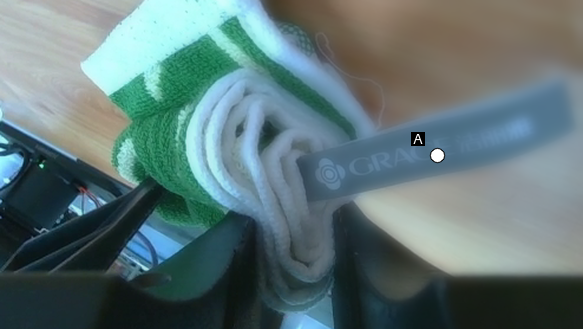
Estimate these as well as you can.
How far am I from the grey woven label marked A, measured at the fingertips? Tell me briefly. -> Something like 0.060 m.
